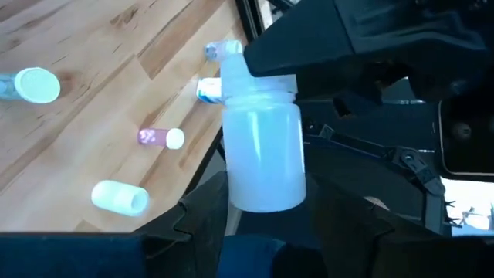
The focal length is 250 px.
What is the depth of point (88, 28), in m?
0.269
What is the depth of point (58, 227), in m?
0.260
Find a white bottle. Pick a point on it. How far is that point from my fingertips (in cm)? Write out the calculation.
Where the fingertips would meet: pixel (271, 184), depth: about 11.0 cm
White bottle: pixel (261, 113), depth: about 9.5 cm
Ahead = object depth - fingertip depth = 9.5 - 11.0 = -1.5 cm
Right of the fingertips: about -0.5 cm
Down from the fingertips: about -3.0 cm
Total distance = sqrt(ahead^2 + right^2 + down^2) = sqrt((-1.5)^2 + (-0.5)^2 + (-3.0)^2) = 3.4 cm
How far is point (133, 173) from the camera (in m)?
0.338
